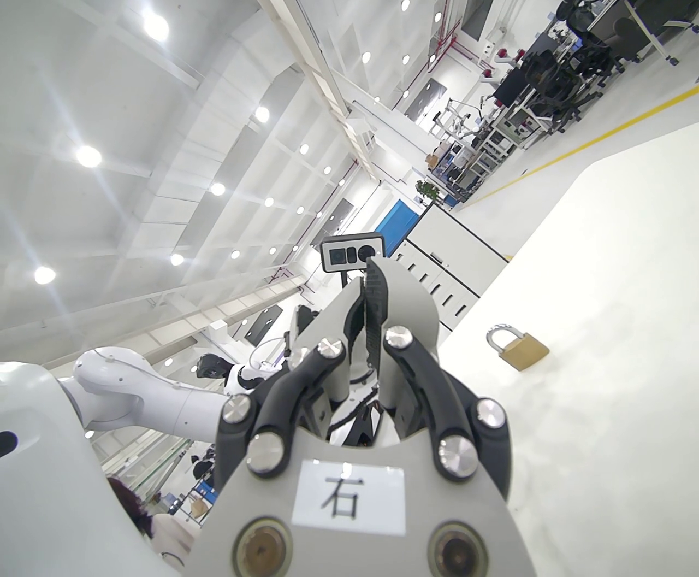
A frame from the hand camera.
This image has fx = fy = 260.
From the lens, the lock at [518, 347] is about 293 mm away.
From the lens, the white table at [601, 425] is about 184 mm away.
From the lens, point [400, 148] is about 4716 mm away.
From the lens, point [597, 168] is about 444 mm away.
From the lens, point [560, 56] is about 3284 mm away.
